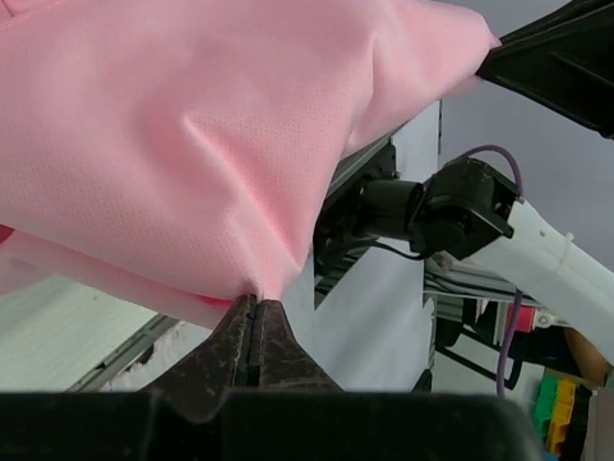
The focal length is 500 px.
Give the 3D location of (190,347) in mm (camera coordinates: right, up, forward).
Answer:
(-79, -80, 334)

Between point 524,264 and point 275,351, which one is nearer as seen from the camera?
point 275,351

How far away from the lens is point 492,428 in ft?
0.108

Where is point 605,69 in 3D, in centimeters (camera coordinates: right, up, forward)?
(15.8, 8.5, 27.7)

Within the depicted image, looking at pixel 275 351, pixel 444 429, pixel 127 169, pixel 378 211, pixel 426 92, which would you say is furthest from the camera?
pixel 378 211

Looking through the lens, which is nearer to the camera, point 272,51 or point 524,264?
point 272,51

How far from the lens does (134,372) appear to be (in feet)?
0.953

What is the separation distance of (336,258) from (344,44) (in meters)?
0.338

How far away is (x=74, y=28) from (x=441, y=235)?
14.43 inches

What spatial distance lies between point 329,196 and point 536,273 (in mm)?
205

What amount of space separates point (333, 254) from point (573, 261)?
0.223 metres

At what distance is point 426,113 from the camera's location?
28.18 inches

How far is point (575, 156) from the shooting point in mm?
704

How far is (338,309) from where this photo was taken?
0.568 meters

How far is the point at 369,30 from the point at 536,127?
0.586m

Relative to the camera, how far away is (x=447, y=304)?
1.151 m

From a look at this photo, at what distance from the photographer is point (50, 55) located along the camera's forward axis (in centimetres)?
16.4

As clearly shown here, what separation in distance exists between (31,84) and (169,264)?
7.4cm

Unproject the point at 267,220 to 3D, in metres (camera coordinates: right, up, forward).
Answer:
(-0.013, 0.003, 0.157)

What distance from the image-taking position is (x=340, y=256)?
529mm

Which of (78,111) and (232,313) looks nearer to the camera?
(232,313)

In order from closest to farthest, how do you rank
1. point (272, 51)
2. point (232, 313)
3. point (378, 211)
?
point (232, 313) → point (272, 51) → point (378, 211)

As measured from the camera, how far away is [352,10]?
0.683 feet
